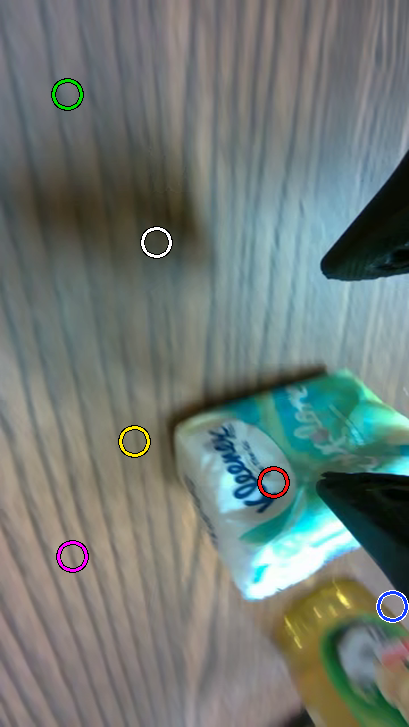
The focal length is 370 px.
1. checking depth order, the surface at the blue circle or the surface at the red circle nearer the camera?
surface at the red circle
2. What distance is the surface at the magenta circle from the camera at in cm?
12.6
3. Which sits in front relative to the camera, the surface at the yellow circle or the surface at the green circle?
surface at the green circle
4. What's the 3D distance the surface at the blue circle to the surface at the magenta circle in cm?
21.5
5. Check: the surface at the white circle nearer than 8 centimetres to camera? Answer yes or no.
No.
